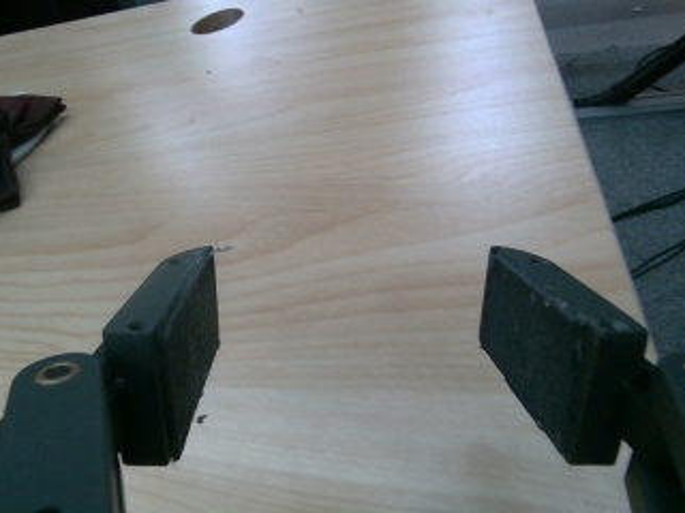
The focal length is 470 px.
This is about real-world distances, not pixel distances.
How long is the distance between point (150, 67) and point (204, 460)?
0.329 m

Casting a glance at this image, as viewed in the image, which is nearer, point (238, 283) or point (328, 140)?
point (238, 283)

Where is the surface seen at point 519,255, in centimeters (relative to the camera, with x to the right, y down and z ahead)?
(3.6, 0.0, 9.9)

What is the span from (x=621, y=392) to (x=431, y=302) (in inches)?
3.99

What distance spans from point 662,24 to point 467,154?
1625mm

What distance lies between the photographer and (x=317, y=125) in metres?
0.262

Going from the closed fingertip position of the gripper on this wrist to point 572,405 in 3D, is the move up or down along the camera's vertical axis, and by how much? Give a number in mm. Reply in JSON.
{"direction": "down", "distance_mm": 17}

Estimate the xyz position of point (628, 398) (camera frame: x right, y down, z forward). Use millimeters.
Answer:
(42, 21, 71)

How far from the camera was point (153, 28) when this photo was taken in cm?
42.7

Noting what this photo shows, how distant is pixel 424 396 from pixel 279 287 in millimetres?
73

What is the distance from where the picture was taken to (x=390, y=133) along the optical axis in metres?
0.244

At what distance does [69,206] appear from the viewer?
25.9 cm

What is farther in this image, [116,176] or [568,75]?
[568,75]

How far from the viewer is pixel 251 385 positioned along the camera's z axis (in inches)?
6.46

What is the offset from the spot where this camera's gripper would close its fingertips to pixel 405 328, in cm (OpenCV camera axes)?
(2.1, 1.9, 5.5)

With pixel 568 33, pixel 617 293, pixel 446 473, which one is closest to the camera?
pixel 446 473

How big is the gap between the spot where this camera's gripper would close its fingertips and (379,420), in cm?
5.9

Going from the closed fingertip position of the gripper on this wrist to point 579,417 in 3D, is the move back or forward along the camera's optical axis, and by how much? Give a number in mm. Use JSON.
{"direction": "back", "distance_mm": 38}

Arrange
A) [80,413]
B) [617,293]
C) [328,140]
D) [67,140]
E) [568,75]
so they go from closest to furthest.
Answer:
[80,413] → [617,293] → [328,140] → [67,140] → [568,75]

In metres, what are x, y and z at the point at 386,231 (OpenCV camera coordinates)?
(0.018, -0.010, 0.200)

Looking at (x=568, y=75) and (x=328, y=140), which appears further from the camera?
(x=568, y=75)

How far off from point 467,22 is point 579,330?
0.287 meters

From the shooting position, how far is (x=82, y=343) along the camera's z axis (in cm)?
19.1

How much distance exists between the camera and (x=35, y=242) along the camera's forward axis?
243mm

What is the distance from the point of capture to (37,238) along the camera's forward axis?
0.245m

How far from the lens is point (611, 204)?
1044 millimetres
